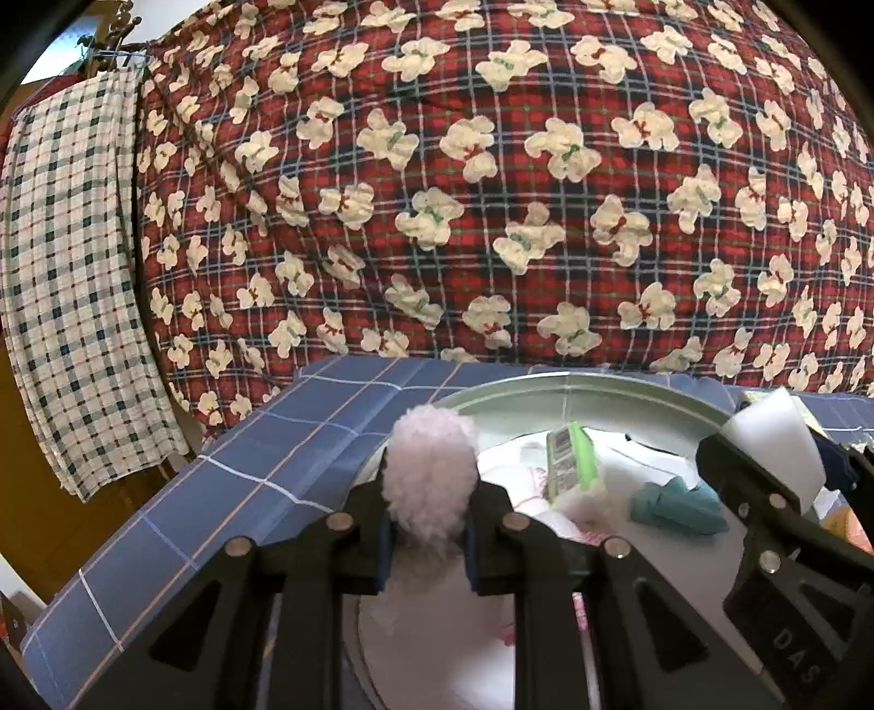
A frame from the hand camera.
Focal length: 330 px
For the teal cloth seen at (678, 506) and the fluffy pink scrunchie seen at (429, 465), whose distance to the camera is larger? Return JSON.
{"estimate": "teal cloth"}
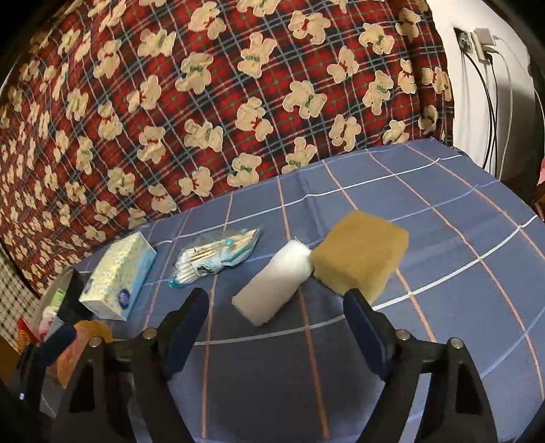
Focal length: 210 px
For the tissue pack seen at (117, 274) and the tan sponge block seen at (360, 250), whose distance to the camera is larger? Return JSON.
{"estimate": "tissue pack"}
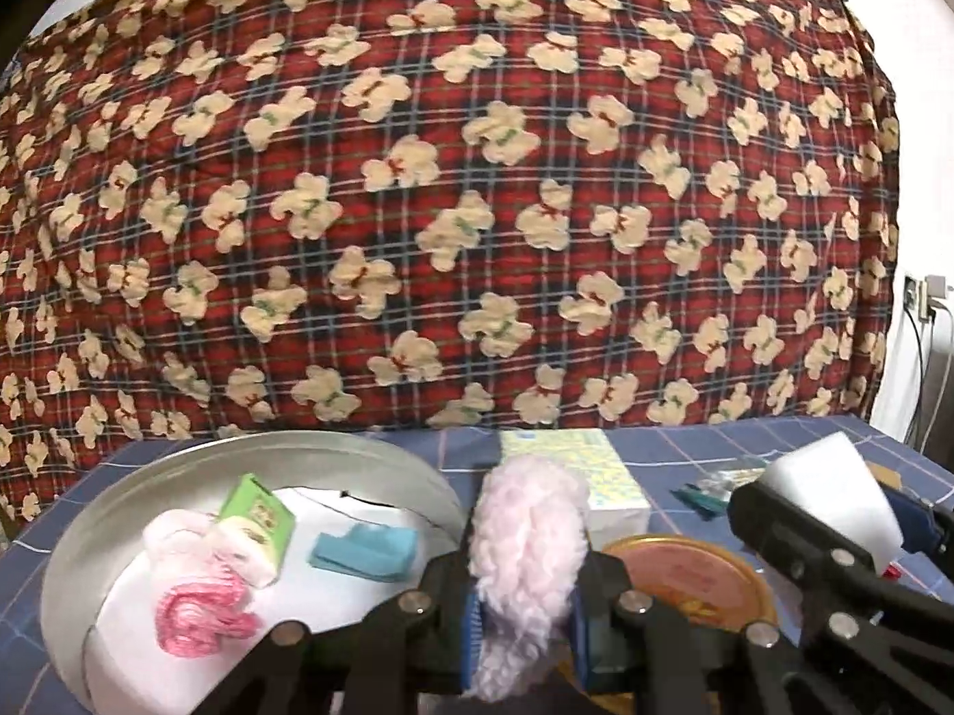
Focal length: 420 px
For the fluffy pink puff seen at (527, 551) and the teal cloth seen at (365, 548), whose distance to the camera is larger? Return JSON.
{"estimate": "teal cloth"}
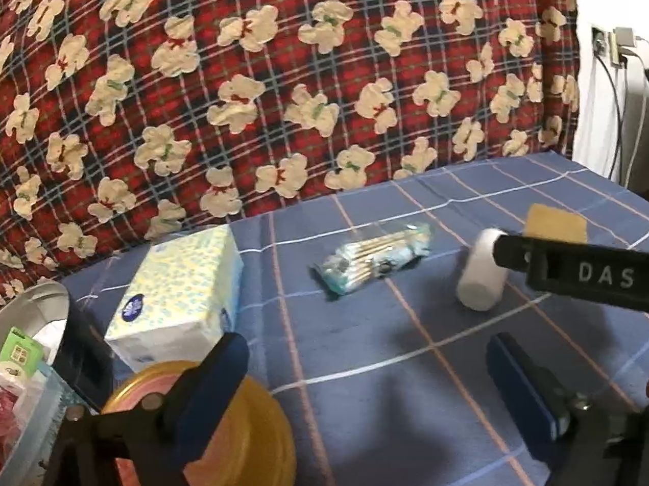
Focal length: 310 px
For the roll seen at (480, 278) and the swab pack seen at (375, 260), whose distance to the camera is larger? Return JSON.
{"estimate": "swab pack"}
